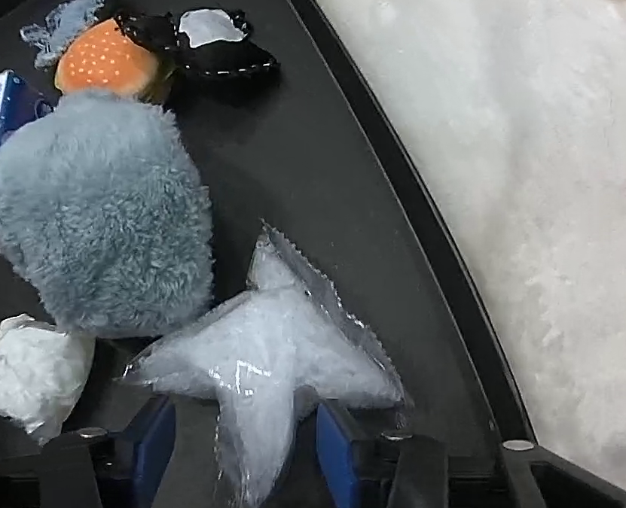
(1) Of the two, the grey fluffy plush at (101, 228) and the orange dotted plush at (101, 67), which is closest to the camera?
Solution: the grey fluffy plush
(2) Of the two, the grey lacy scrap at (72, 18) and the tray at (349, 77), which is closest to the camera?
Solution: the tray
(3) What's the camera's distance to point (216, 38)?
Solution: about 21.7 centimeters
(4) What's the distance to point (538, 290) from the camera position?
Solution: about 17.4 centimeters
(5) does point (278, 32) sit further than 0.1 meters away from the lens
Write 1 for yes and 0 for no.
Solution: 1
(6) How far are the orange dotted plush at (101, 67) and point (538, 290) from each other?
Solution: about 19.4 centimeters
